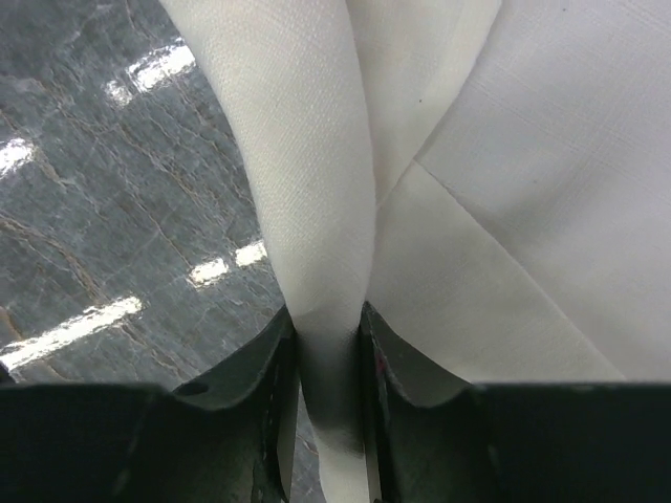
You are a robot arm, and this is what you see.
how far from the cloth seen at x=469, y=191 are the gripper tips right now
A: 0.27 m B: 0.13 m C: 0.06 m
C: 0.06 m
